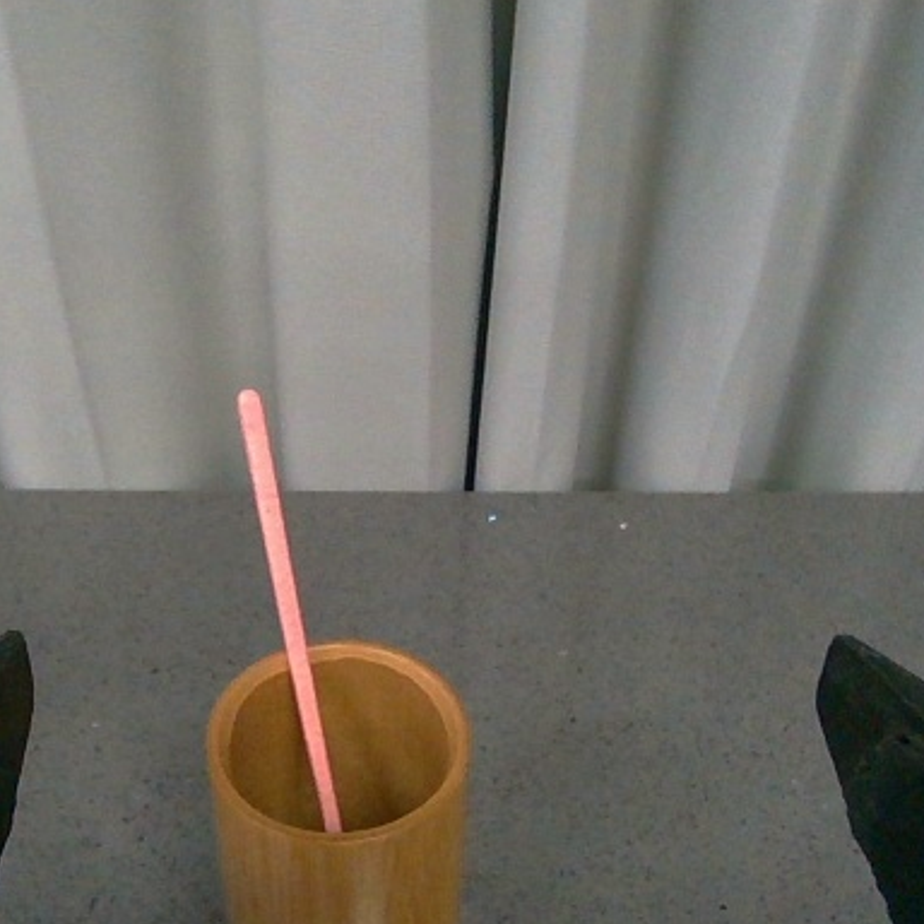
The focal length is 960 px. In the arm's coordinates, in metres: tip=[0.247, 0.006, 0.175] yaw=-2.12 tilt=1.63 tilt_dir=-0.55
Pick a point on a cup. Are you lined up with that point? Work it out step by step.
Cup: pixel (342, 920)
Going straight down, the gripper lands: below the image
Offset right in the image ≈ -0.009 m
Offset up in the image ≈ 0.101 m
Image right, in the arm's axes = (cos(yaw), sin(yaw)) = (cos(-2.12), sin(-2.12)) = (-0.522, -0.853)
Image up, in the arm's axes = (-sin(yaw), cos(yaw)) = (0.853, -0.522)
Move = offset right · image right + offset up · image up = -0.009 · (-0.522, -0.853) + 0.101 · (0.853, -0.522) = (0.091, -0.045) m
Goal = tip + move = (0.247, 0.006) + (0.091, -0.045) = (0.338, -0.039) m
Distance to move = √(0.091² + (-0.045)²) = 0.102 m
Lined up (within 0.02 m)? 0.102 ≥ 0.02, so no
